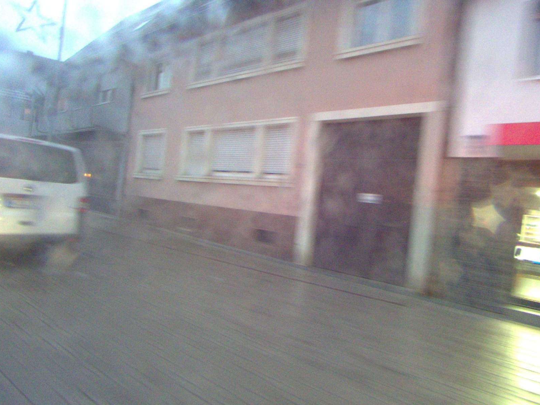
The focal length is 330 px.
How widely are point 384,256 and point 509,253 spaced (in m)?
2.29

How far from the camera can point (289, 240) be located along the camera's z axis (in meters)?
8.40

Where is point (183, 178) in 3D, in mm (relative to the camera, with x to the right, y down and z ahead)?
(-2862, -775, 11285)

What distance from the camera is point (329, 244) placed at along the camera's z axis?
7.90 meters

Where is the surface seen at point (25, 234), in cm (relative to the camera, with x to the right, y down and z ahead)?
(-377, 47, 539)

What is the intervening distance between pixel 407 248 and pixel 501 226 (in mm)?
1732

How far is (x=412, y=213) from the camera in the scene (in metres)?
6.73

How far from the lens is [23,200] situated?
5.35 meters

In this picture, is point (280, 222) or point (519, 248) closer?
point (519, 248)

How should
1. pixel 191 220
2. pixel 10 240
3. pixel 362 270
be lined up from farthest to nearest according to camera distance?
1. pixel 191 220
2. pixel 362 270
3. pixel 10 240

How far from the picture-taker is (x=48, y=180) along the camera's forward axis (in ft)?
18.4

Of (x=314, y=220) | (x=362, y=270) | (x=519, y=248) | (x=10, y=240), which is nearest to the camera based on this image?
(x=10, y=240)

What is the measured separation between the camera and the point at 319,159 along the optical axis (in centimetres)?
826

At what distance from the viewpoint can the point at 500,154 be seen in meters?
5.28

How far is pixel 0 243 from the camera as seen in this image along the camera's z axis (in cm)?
511

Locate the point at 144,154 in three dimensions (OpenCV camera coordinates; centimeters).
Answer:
(-491, -179, 1344)

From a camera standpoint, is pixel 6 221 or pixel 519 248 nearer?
pixel 6 221

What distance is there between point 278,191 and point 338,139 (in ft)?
6.55

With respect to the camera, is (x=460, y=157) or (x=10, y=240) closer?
(x=10, y=240)

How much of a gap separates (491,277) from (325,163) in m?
4.24

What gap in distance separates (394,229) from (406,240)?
13.4 inches

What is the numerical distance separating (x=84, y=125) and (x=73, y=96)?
2228 millimetres

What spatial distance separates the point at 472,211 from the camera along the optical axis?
5793 mm
